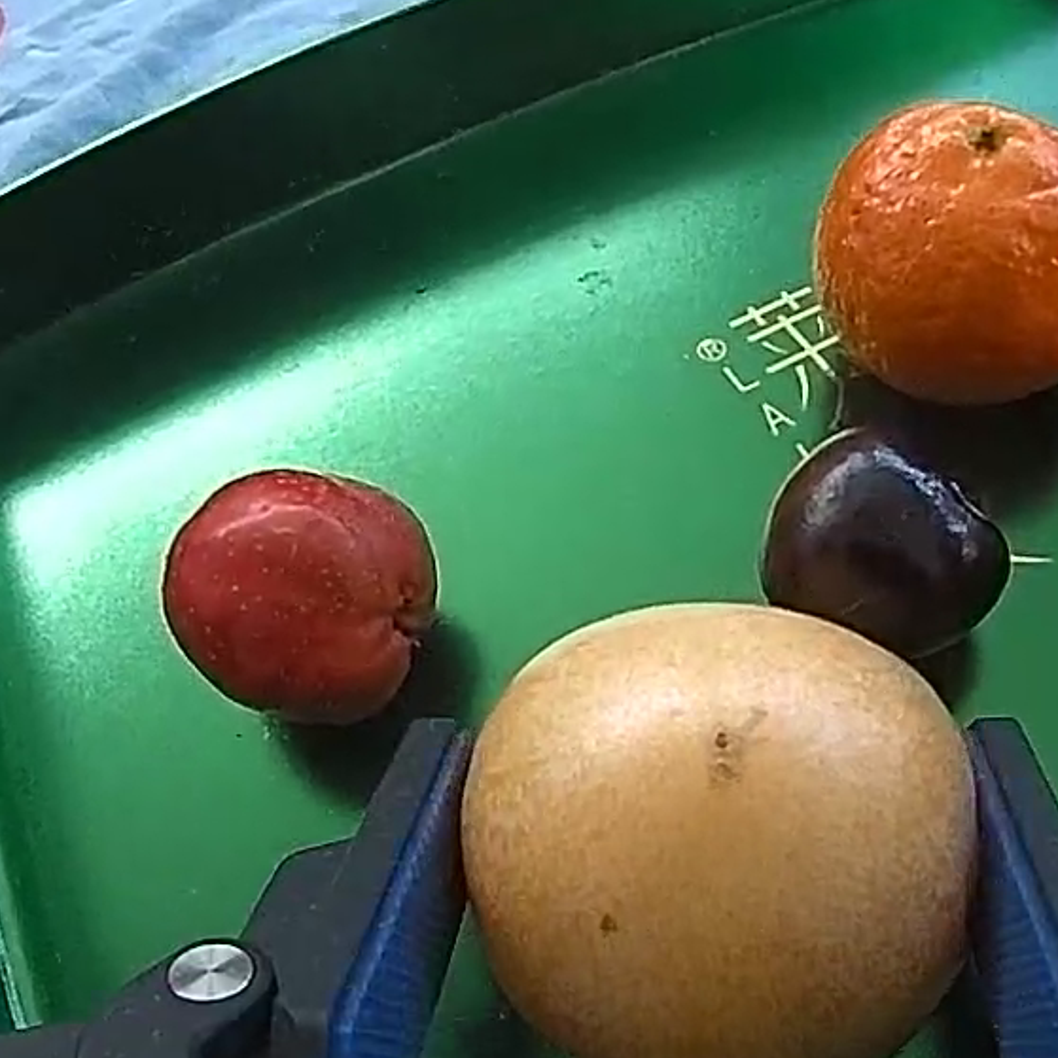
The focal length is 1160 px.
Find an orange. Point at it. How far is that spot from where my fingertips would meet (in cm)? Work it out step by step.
Where the fingertips would meet: at (699, 754), depth ≈ 13.1 cm
Orange: at (975, 254), depth ≈ 14.5 cm
Forward = object depth − fingertip depth = 14.5 − 13.1 = 1.4 cm
Right of the fingertips ≈ 3.5 cm
Down from the fingertips ≈ -6.0 cm
Total distance = √(forward² + right² + down²) = √(1.4² + 3.5² + (-6.0)²) = 7.1 cm
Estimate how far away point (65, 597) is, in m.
0.161
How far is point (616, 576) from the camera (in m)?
0.157
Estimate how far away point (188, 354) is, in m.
0.190
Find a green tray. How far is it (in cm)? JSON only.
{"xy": [491, 254], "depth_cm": 19.9}
